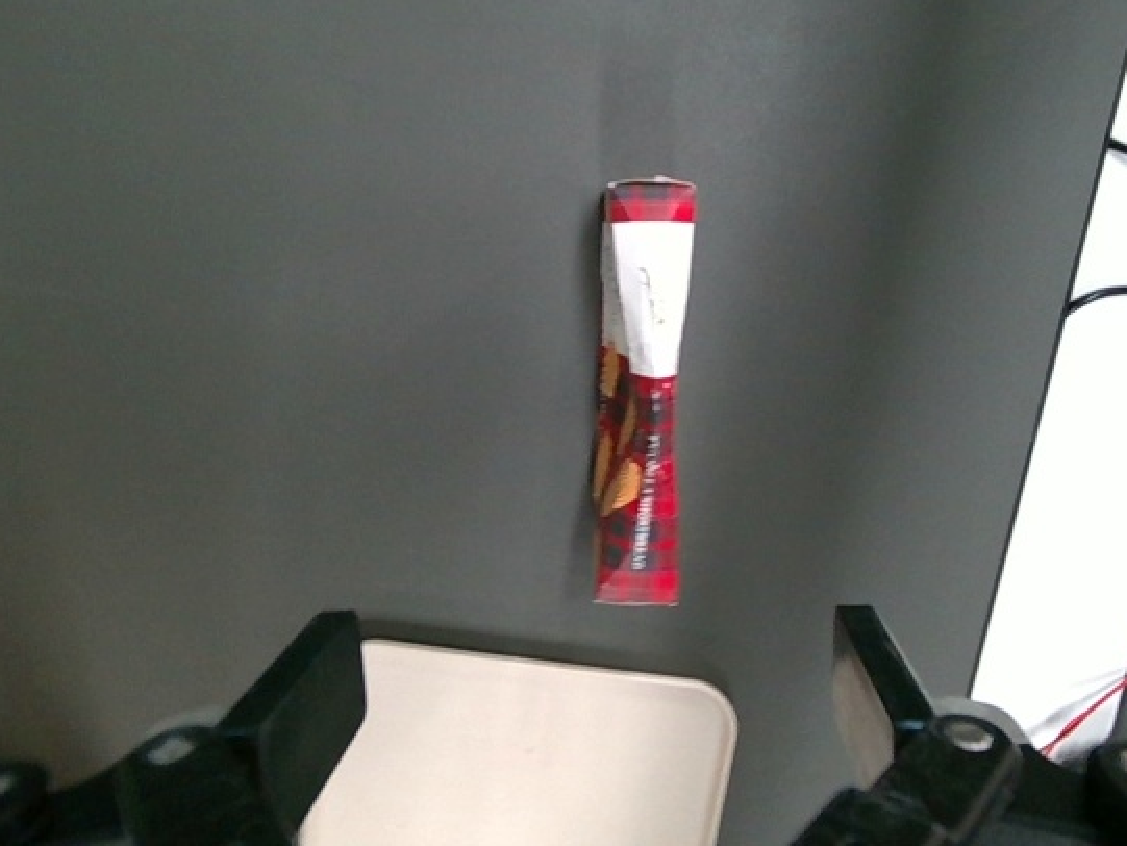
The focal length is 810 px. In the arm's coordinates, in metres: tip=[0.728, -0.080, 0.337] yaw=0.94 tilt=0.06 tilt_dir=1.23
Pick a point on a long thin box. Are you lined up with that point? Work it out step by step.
Long thin box: at (640, 411)
Where the gripper would land: (598, 366)
Offset right in the image: about 0.021 m
Offset up in the image: about -0.008 m
Image right, in the arm's axes = (cos(yaw), sin(yaw)) = (cos(0.94), sin(0.94)) = (0.590, 0.808)
Image up, in the arm's axes = (-sin(yaw), cos(yaw)) = (-0.808, 0.590)
Move = offset right * image right + offset up * image up = 0.021 * (0.590, 0.808) + (-0.008) * (-0.808, 0.590) = (0.019, 0.012) m
New position = tip + move = (0.728, -0.080) + (0.019, 0.012) = (0.747, -0.068) m
Distance to move = sqrt(0.019^2 + 0.012^2) = 0.022 m
Lined up (within 0.02 m)? 0.022 >= 0.02, so no
